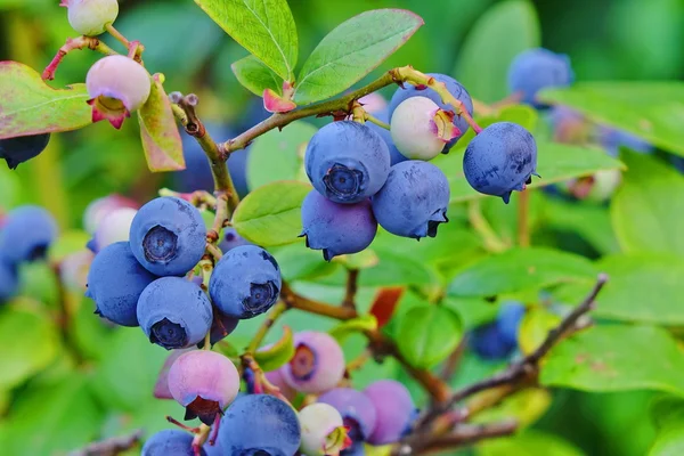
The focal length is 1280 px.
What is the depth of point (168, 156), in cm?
22.6
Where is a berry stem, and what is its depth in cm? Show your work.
Location: (73, 47)
Endpoints: (43, 70), (100, 41)
Span in the image = √((100 − 43)² + (70 − 41)²) = 64 px
Physical span ≈ 1.1 cm
Depth = focal length × physical span ÷ span in the image = 1280 × 1.1 ÷ 64 = 22.0 cm
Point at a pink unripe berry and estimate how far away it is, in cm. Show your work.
Location: (203, 383)
Endpoints: (186, 353), (219, 413)
Span in the image = √((219 − 186)² + (413 − 353)²) = 68 px
Physical span ≈ 1.2 cm
Depth = focal length × physical span ÷ span in the image = 1280 × 1.2 ÷ 68 = 22.6 cm
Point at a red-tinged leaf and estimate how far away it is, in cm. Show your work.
Location: (160, 131)
Endpoints: (153, 76), (167, 170)
Span in the image = √((167 − 153)² + (170 − 76)²) = 95 px
Physical span ≈ 1.7 cm
Depth = focal length × physical span ÷ span in the image = 1280 × 1.7 ÷ 95 = 22.9 cm
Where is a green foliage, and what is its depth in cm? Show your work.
Location: (353, 51)
Endpoints: (294, 95), (409, 11)
Span in the image = √((409 − 294)² + (95 − 11)²) = 142 px
Physical span ≈ 2.6 cm
Depth = focal length × physical span ÷ span in the image = 1280 × 2.6 ÷ 142 = 23.4 cm
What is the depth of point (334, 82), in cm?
23.4
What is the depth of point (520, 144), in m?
0.224
